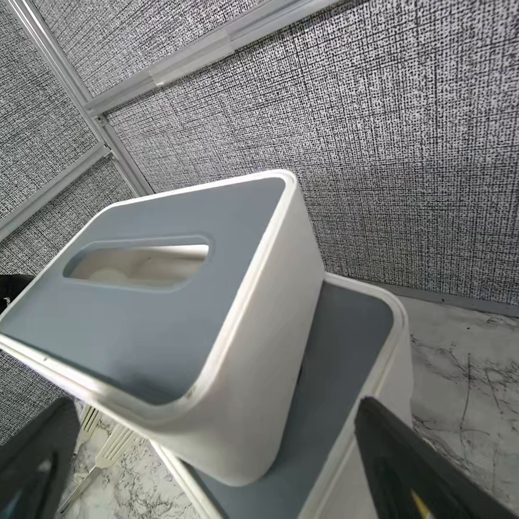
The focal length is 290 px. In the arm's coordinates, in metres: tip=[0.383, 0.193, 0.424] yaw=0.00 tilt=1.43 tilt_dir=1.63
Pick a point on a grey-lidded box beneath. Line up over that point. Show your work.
Grey-lidded box beneath: pixel (357, 360)
Spot straight below the gripper: (219, 417)
Offset right in the image ≈ 0.049 m
Offset up in the image ≈ 0.030 m
Image right, in the arm's axes = (cos(yaw), sin(yaw)) = (cos(0.00), sin(0.00)) = (1.000, 0.000)
Image up, in the arm's axes = (-sin(yaw), cos(yaw)) = (0.000, 1.000)
Move = offset right * image right + offset up * image up = 0.049 * (1.000, 0.000) + 0.030 * (0.000, 1.000) = (0.049, 0.030) m
New position = tip + move = (0.383, 0.193) + (0.049, 0.030) = (0.432, 0.223) m
Distance to move = sqrt(0.049^2 + 0.030^2) = 0.057 m
Lined up already (within 0.02 m)? 0.057 >= 0.02, so no
